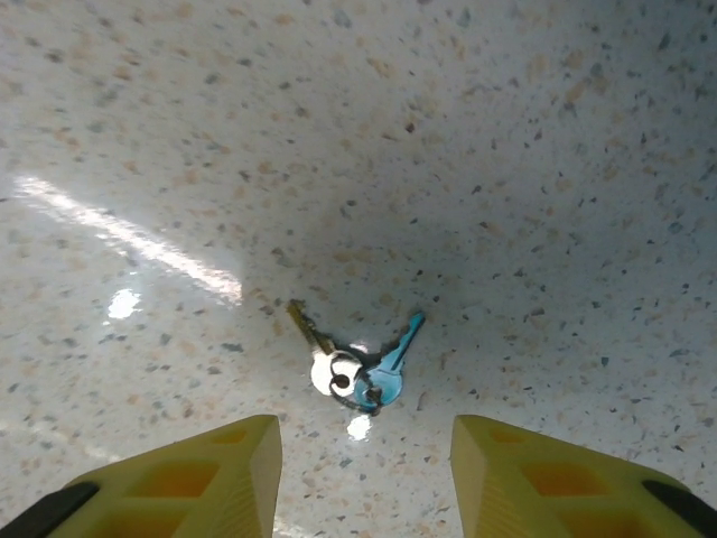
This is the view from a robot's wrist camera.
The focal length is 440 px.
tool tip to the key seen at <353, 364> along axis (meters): 0.028
